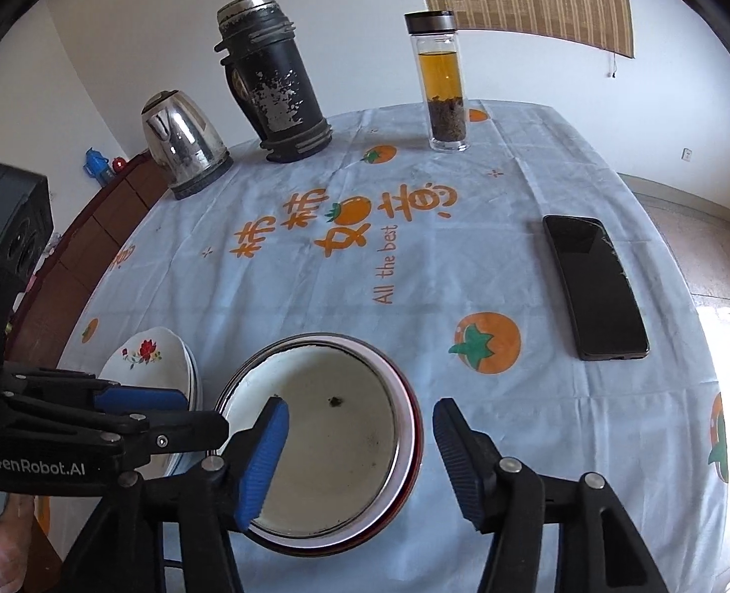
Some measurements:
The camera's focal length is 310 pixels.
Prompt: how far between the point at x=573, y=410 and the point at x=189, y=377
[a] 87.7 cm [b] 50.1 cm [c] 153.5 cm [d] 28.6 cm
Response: [d] 28.6 cm

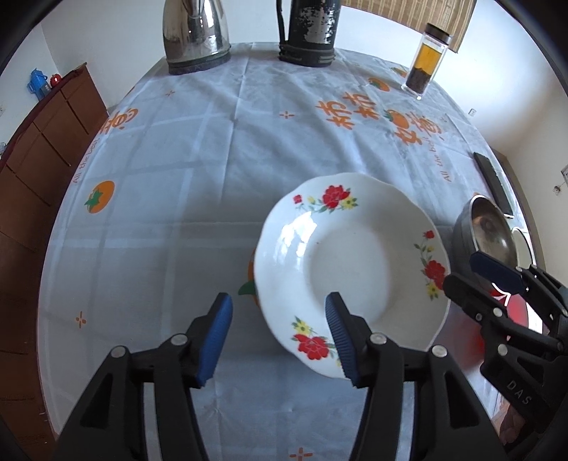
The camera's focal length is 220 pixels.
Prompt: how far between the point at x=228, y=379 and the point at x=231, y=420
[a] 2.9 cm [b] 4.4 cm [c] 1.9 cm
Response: [b] 4.4 cm

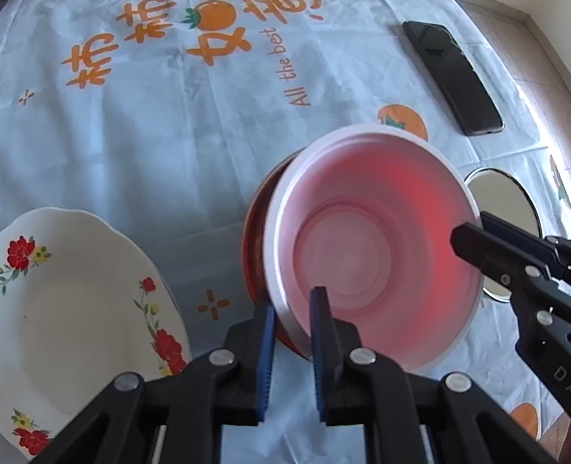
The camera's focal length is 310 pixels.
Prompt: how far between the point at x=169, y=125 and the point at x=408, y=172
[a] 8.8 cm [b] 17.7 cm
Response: [b] 17.7 cm

